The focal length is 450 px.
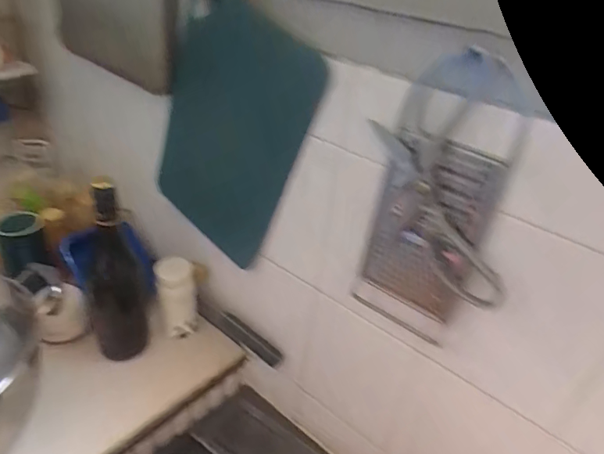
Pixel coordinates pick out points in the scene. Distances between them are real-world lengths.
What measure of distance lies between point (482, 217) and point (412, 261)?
87 millimetres

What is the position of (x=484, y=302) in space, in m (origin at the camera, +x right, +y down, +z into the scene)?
(0.172, 0.071, 0.420)

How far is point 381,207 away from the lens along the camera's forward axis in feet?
1.560

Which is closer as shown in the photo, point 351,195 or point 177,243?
point 351,195

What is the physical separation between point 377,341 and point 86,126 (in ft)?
2.152

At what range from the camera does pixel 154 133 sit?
0.867 metres

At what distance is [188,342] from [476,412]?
0.445 metres

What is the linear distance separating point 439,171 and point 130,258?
50.7 cm

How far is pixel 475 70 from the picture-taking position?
37.2 cm

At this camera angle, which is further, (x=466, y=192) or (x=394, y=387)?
(x=394, y=387)

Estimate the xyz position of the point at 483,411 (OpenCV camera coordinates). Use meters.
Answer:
(0.206, 0.209, 0.506)

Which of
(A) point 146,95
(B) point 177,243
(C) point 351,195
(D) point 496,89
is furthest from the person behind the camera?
(B) point 177,243

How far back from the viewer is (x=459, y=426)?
53.6cm

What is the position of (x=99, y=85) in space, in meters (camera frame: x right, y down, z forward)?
(-0.307, -0.214, 0.678)

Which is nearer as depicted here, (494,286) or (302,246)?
(494,286)

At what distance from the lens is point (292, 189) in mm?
557

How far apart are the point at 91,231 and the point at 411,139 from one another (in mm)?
533

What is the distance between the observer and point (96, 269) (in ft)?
2.307

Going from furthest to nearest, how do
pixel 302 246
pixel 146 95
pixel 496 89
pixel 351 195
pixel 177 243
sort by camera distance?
pixel 177 243, pixel 146 95, pixel 302 246, pixel 351 195, pixel 496 89

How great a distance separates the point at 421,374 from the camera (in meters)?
0.543

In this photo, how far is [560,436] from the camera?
44.9cm

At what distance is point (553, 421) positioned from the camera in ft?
1.479

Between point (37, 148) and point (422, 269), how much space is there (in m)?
0.849
